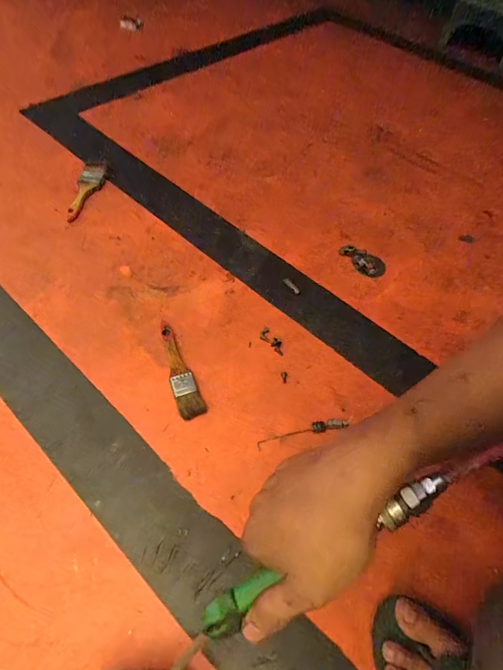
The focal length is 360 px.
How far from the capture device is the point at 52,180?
0.79 meters

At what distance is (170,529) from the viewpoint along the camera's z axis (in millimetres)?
441

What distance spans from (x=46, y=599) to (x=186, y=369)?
0.31 m

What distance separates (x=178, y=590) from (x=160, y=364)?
295mm

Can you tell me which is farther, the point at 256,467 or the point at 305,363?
the point at 305,363

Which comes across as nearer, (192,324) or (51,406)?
(51,406)

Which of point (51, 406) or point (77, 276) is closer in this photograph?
point (51, 406)

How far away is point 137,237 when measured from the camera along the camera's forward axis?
28.19 inches

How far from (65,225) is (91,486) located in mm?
519

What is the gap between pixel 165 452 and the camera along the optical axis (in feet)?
1.60

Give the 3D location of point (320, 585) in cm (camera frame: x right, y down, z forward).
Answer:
(4.1, 14.8, 21.3)

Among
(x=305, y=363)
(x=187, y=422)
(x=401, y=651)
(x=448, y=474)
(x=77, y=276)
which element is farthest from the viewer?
(x=77, y=276)

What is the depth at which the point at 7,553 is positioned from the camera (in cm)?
41.6

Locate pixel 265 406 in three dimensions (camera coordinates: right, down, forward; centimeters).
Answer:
(2.0, 10.6, 53.3)

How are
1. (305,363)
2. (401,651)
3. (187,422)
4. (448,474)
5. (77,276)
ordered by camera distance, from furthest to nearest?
(77,276) → (305,363) → (187,422) → (401,651) → (448,474)

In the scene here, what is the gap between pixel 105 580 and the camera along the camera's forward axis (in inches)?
16.14

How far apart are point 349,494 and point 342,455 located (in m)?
0.02

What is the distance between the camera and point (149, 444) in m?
0.49

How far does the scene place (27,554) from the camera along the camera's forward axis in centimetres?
41.6

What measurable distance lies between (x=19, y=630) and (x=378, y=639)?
1.246 feet

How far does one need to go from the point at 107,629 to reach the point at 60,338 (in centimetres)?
39.5

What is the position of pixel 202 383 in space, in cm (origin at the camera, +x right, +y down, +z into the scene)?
(-7.4, 7.3, 55.0)

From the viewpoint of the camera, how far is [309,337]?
1.961ft
